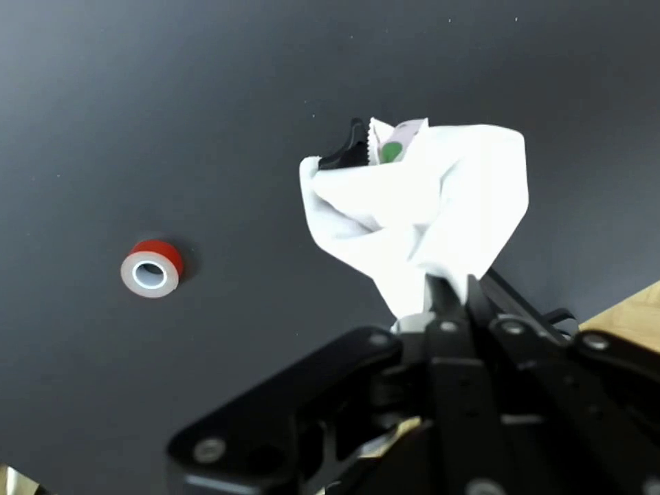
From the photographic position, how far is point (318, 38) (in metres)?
0.420

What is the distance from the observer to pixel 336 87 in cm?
43.9

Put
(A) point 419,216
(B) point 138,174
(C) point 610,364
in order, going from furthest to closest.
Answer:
(B) point 138,174, (A) point 419,216, (C) point 610,364

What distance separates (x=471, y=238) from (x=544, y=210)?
0.361m

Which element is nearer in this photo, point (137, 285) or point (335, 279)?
point (137, 285)

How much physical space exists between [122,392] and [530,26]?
0.566 m

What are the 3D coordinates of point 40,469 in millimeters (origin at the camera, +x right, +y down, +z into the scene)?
(-354, 273, 644)

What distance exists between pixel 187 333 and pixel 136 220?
0.140 meters

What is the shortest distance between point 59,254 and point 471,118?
412 millimetres

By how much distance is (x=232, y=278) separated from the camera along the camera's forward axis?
1.726 ft

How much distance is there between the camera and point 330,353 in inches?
4.49

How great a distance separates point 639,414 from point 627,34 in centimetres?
43.7

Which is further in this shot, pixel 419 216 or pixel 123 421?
pixel 123 421

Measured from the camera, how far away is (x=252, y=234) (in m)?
0.503

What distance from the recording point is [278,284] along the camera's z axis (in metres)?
0.532

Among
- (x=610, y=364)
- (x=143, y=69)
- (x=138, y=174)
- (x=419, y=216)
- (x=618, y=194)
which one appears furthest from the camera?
(x=618, y=194)

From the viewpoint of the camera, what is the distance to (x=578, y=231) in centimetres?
52.0

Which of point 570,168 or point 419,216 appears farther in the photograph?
point 570,168

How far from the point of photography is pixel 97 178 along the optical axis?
0.470 meters

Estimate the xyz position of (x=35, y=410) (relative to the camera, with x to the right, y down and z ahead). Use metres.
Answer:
(-0.335, 0.186, 0.598)

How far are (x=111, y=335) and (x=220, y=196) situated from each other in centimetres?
20.5

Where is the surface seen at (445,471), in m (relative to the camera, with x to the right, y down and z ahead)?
(0.017, 0.032, 0.072)

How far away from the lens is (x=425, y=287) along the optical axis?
161 mm
